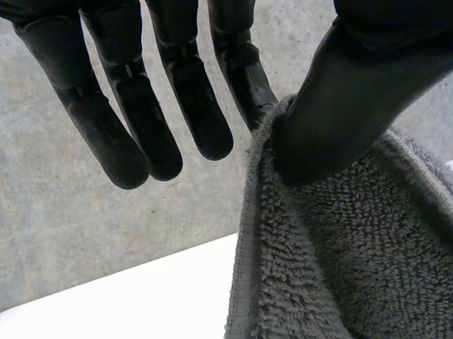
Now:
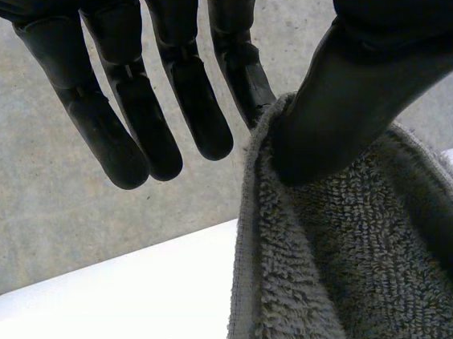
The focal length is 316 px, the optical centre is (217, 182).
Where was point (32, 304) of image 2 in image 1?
[38, 320]
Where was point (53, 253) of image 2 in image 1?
[59, 267]
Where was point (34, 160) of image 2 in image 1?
[41, 175]
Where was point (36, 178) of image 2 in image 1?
[42, 193]
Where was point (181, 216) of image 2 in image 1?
[185, 230]
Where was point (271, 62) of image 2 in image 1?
[275, 75]
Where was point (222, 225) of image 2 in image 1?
[226, 238]
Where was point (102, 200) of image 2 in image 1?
[107, 214]
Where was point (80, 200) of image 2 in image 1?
[86, 215]
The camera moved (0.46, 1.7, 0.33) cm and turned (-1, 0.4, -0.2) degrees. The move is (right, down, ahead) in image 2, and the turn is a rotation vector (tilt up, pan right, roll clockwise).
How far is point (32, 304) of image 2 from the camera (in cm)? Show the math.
Match in image 1: (38, 320)
Lens distortion: small
With the camera's turn undone = (38, 320) rotated by (1, -0.4, 0.2) degrees = (36, 313)
Parallax in y = 313 - 304 = 9 px, too small to triangulate
Depth by eye ~ 49.9 cm
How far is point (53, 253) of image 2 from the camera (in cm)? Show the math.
Match in image 1: (59, 267)
Lens distortion: small
With the camera's turn undone = (59, 267) rotated by (1, -0.4, 0.2) degrees = (57, 261)
Parallax in y = 261 - 253 = 8 px, too small to triangulate
Depth by eye ~ 61.4 cm
